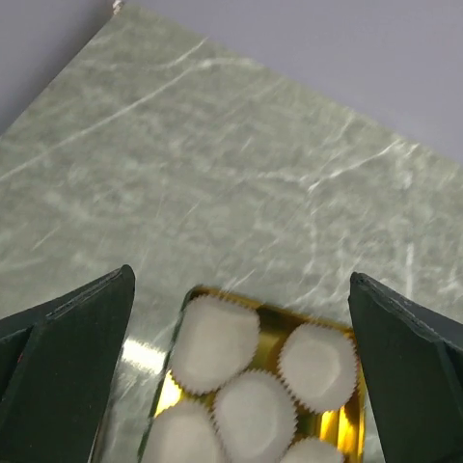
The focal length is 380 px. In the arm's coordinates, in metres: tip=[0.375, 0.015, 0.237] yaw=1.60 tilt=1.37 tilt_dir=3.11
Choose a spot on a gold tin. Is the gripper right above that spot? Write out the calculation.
Gold tin: pixel (340, 428)
Where the gripper would land: (181, 358)
Offset right in the picture ≈ 0.143 m
Offset up in the picture ≈ -0.050 m
Picture right, in the arm's axes = (cos(yaw), sin(yaw)) = (cos(1.60), sin(1.60)) = (-0.029, 1.000)
Picture up, in the arm's axes = (-sin(yaw), cos(yaw)) = (-1.000, -0.029)
Move = offset right × picture right + offset up × picture up = 0.143 × (-0.029, 1.000) + (-0.050) × (-1.000, -0.029) = (0.046, 0.144) m
Goal = tip + move = (0.375, 0.015) + (0.046, 0.144) = (0.421, 0.159) m
Distance to move = √(0.046² + 0.144²) = 0.151 m
Lined up (within 0.02 m)? 0.151 ≥ 0.02, so no
